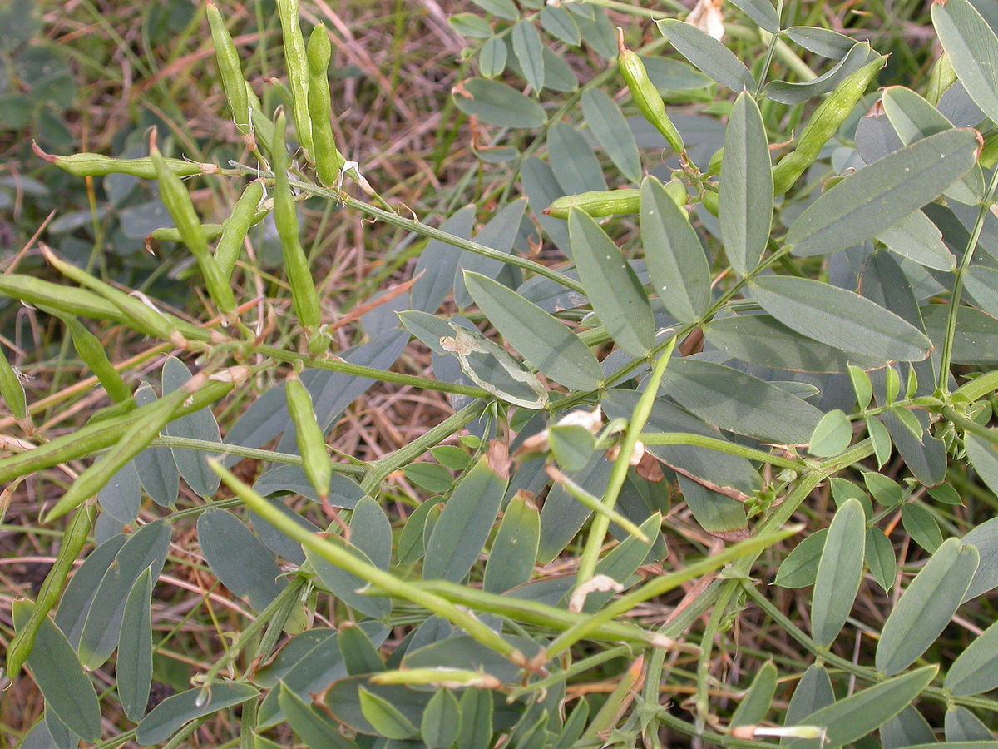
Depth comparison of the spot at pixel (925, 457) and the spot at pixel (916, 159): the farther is the spot at pixel (925, 457).
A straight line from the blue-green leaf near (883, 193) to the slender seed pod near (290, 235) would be 10.5 centimetres long.
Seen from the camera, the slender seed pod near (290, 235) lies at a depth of 18.1 centimetres.
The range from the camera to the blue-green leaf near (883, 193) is 19.7 centimetres.
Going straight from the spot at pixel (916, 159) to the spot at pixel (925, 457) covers 6.8 centimetres.
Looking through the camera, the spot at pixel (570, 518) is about 22.6 centimetres away.
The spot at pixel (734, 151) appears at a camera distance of 20.0 centimetres.
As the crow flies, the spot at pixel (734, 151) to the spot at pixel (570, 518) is 8.0 centimetres.
